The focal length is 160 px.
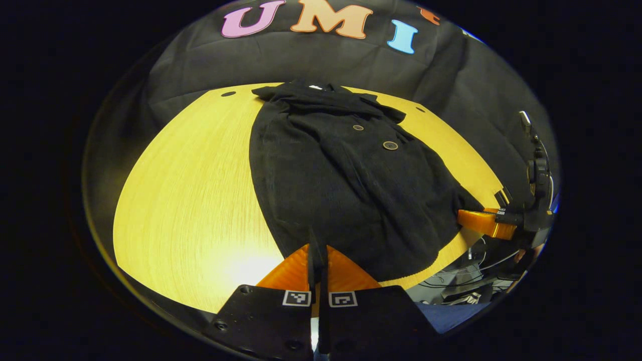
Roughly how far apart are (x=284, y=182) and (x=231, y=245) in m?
0.094

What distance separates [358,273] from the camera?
0.092 metres

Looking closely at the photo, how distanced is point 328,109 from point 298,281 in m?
0.304

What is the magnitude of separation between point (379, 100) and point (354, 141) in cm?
41.6

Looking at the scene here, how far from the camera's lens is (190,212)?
0.436 ft

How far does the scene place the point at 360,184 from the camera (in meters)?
0.169

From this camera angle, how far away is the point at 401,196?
0.154m

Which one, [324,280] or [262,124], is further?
[262,124]

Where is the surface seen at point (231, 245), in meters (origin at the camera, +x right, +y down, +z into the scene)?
(-0.084, 0.068, 0.121)

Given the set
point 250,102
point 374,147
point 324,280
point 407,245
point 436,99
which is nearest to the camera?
point 324,280

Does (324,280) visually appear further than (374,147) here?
No

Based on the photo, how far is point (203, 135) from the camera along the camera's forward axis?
8.84 inches

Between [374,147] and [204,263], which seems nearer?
[204,263]

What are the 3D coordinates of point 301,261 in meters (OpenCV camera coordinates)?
(-0.015, 0.068, 0.106)

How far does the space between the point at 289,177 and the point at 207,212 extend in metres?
0.105

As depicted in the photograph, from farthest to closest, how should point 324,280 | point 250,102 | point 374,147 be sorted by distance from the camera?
point 250,102
point 374,147
point 324,280

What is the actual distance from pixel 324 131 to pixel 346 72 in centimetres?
59.2

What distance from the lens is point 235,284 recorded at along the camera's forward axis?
0.318ft

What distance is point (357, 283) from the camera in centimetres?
8.0

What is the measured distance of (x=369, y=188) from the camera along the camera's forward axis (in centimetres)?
16.2

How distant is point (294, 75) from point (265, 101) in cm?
37.1

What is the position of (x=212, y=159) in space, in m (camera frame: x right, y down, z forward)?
(-0.157, -0.038, 0.190)

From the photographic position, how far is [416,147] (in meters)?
0.230
